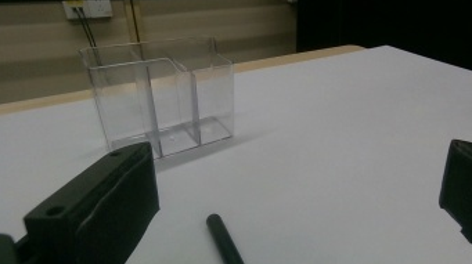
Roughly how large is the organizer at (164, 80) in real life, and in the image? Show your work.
Physical span ≈ 12.5 cm
Edges: (97, 105), (233, 91)
Span in pixels = √((233 - 97)² + (105 - 91)²) = 137 px
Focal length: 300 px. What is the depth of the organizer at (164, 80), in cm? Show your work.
Depth = focal length · physical span / span in pixels = 300 · 12.5 / 137 = 27.4 cm
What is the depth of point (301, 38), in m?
1.510
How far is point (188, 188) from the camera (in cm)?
26.4
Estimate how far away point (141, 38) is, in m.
1.406
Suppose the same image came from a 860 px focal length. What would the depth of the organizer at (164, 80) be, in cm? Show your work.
Depth = focal length · physical span / span in pixels = 860 · 12.5 / 137 = 78.5 cm
